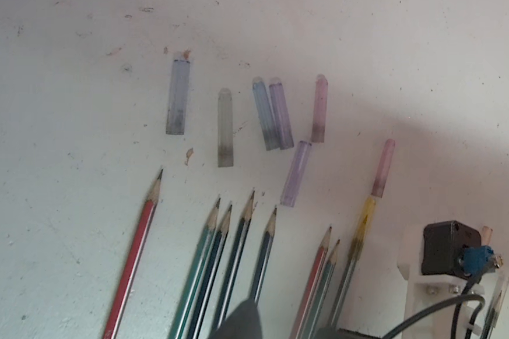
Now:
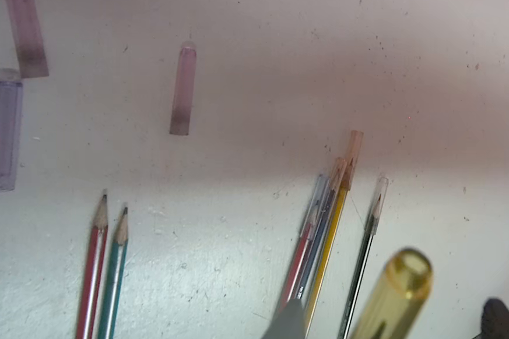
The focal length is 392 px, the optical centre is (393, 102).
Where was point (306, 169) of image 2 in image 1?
hidden
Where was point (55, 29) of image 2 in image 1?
[330, 117]
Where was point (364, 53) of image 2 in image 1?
[498, 165]
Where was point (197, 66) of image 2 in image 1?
[393, 153]
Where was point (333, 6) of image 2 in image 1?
[479, 126]
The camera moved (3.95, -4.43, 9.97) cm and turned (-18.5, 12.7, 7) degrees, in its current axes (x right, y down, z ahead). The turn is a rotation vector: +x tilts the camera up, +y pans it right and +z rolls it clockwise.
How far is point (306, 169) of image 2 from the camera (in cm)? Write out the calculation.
In image 1: hidden, so can't triangulate
Depth by eye ≈ 29.7 cm
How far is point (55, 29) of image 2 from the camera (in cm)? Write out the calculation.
In image 1: (330, 117)
Lens distortion: small, but non-square pixels can throw off triangulation
Depth by eye ≈ 18.9 cm
